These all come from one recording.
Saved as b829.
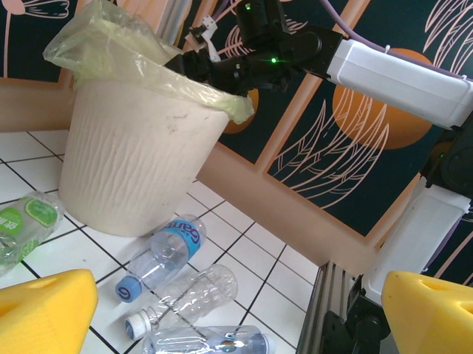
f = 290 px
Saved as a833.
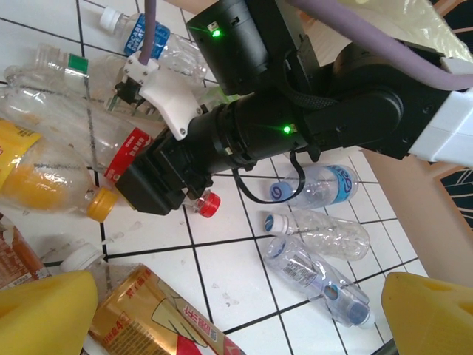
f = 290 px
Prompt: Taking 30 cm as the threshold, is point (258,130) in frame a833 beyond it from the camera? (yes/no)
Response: no

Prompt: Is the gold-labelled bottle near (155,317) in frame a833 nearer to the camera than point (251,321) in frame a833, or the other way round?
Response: the gold-labelled bottle near (155,317) in frame a833

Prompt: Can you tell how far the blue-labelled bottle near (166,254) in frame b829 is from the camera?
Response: 45.0 cm

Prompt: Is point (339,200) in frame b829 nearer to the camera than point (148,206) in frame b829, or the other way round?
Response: point (148,206) in frame b829

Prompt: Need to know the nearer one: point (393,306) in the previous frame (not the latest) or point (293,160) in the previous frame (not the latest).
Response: point (393,306) in the previous frame (not the latest)

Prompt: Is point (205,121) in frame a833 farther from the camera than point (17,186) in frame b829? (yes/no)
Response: no

